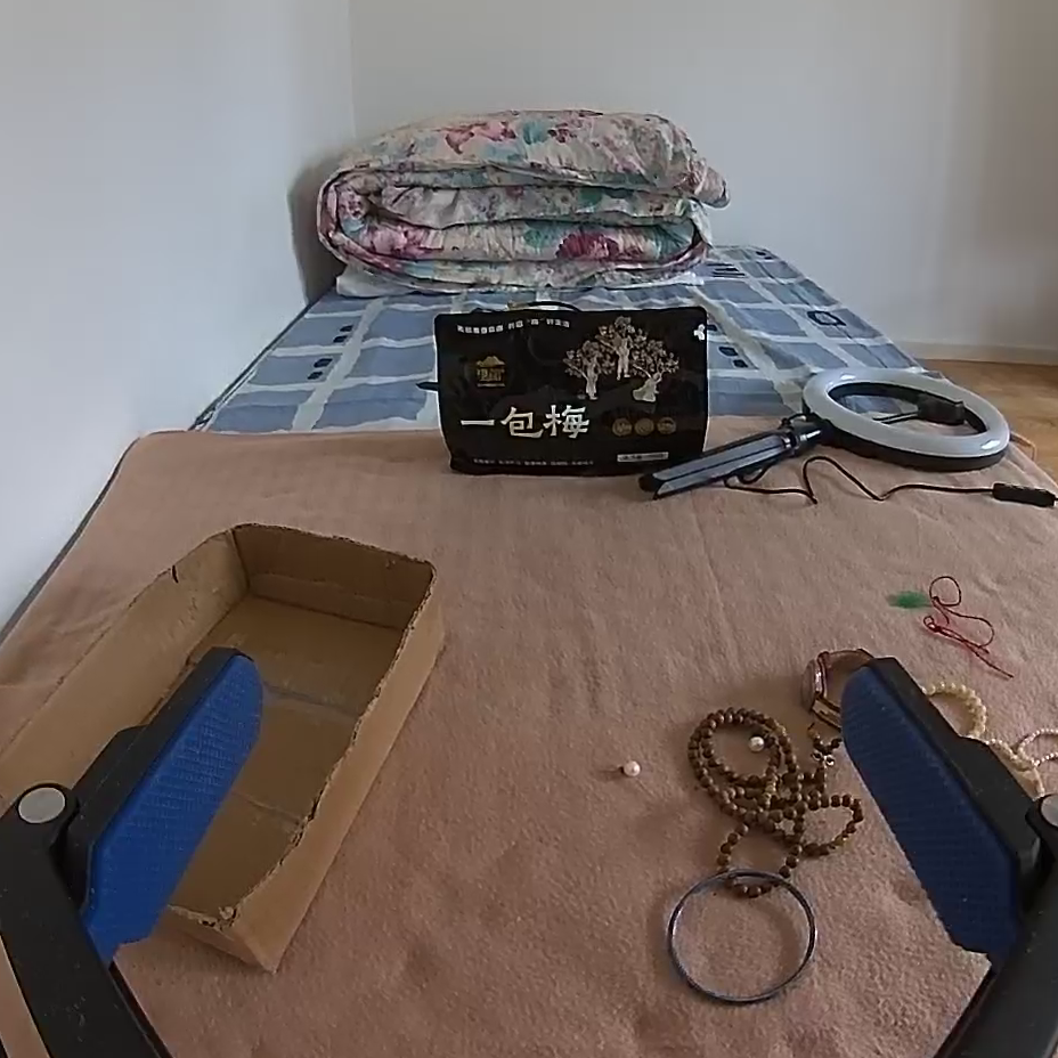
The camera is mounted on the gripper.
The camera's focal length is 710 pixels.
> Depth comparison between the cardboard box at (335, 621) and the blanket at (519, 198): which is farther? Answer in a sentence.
The farther one is the blanket.
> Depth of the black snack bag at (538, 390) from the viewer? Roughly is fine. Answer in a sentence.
It's about 614 mm away.
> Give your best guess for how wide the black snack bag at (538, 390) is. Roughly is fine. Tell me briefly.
146 mm, roughly.
